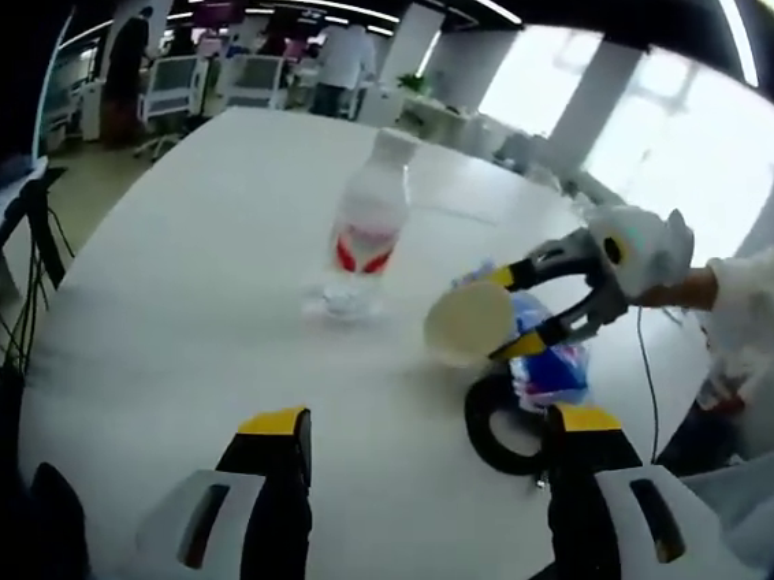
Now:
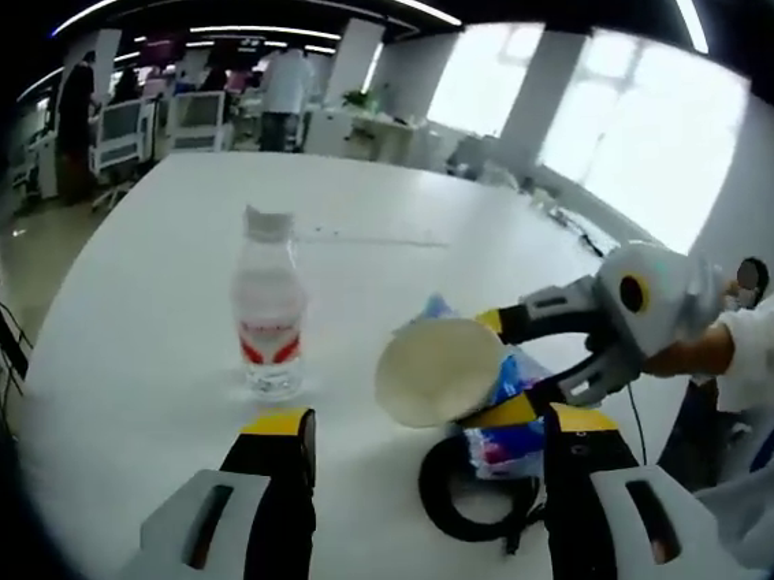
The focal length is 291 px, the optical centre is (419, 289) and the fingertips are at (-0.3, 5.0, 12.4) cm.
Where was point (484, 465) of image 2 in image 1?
[525, 396]
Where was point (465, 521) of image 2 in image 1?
[501, 448]
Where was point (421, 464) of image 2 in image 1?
[467, 390]
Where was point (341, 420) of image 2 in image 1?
[399, 343]
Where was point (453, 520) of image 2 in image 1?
[490, 448]
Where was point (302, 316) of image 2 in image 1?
[398, 234]
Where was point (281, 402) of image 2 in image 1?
[347, 321]
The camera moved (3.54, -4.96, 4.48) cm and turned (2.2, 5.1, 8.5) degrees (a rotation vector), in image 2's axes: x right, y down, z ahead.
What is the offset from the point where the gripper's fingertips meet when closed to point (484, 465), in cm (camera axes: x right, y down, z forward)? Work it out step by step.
Same point in image 1: (525, 396)
Lens distortion: too large to triangulate
Depth ~ 19.8 cm
Right of the camera ~ 5.2 cm
Down from the camera ~ 14.1 cm
From the fingertips = (right, down, depth) - fingertips = (5.2, 14.1, 19.8) - (-0.3, 5.0, 12.4) = (5.5, 9.1, 7.4) cm
Would closing now pinch that exact spot? no
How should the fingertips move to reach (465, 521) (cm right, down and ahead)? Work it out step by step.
Same point in image 1: (501, 448)
Lens distortion: too large to triangulate
Depth ~ 18.0 cm
Right of the camera ~ 3.8 cm
Down from the camera ~ 19.1 cm
From the fingertips = (right, down, depth) - fingertips = (3.8, 19.1, 18.0) - (-0.3, 5.0, 12.4) = (4.1, 14.1, 5.6) cm
Would closing now pinch that exact spot? no
